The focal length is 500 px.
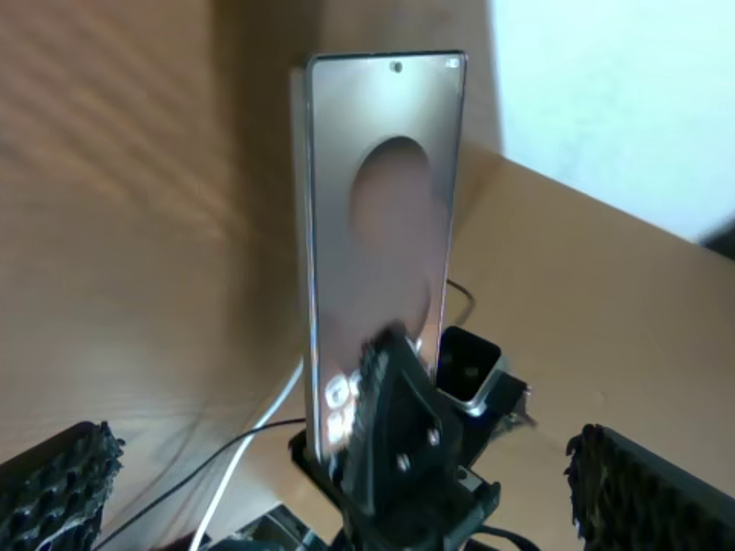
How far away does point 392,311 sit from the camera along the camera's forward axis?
0.23 m

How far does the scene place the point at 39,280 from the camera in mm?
252

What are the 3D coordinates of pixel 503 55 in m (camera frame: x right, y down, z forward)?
(0.172, -0.279, 0.638)

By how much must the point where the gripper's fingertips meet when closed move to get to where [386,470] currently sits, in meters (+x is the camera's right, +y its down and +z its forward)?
(0.013, 0.054, 0.129)

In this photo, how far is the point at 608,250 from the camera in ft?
2.91

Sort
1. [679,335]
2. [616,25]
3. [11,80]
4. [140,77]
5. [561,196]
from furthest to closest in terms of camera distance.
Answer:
[561,196] > [679,335] > [616,25] > [140,77] > [11,80]

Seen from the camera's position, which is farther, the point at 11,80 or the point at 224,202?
the point at 224,202

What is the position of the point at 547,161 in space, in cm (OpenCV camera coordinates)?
(31.3, -19.9, 88.2)

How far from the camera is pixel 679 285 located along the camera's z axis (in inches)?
33.03

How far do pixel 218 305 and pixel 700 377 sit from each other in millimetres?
772

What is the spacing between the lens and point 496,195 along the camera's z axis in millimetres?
974

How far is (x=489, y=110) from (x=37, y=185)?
0.66 meters

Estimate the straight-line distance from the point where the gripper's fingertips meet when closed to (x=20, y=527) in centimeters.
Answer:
5.3

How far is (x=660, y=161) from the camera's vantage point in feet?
2.18

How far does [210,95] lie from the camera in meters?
0.28

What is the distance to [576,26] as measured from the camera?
0.51 m

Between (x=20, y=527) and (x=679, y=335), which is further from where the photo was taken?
(x=679, y=335)

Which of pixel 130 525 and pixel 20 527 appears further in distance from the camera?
pixel 130 525

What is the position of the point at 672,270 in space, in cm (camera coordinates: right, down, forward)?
(50.9, -0.9, 84.8)

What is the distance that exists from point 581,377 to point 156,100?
2.652 feet

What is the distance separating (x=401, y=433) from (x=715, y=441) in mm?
779

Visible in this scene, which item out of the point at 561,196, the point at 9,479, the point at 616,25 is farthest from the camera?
the point at 561,196

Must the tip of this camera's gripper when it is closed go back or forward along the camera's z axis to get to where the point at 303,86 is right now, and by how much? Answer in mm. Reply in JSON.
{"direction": "forward", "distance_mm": 61}

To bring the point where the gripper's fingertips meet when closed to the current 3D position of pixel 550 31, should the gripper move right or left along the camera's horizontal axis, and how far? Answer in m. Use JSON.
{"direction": "right", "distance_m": 0.200}

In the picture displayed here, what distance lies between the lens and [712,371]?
2.623 ft

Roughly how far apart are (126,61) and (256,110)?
0.10 m

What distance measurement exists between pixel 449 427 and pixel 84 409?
0.25 meters
